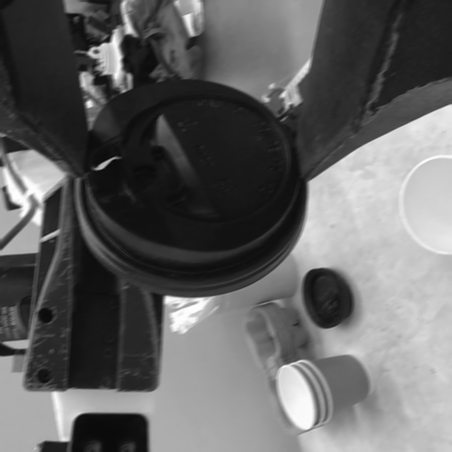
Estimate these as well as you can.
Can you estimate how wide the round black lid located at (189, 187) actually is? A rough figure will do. 78 mm
